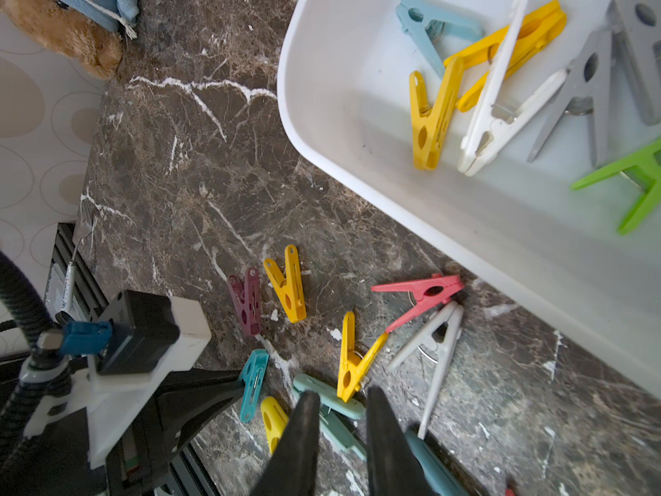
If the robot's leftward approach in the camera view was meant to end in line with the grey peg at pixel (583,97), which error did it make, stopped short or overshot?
overshot
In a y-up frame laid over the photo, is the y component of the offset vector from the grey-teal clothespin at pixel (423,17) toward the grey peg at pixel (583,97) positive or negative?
negative
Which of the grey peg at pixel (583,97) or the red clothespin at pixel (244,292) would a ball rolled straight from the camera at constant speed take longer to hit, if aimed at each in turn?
the red clothespin
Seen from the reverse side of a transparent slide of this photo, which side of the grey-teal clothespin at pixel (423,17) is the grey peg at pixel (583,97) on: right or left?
left
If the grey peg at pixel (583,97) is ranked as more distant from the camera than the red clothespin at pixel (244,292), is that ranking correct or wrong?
wrong
